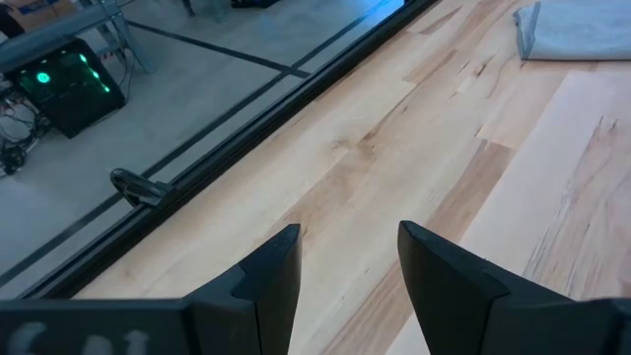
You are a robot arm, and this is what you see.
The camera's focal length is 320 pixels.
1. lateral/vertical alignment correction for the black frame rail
left by 9 in, down by 4 in
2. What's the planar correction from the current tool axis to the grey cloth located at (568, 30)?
right by 11 in, up by 4 in
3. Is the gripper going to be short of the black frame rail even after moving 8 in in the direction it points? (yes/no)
no
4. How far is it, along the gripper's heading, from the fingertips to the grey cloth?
12 in
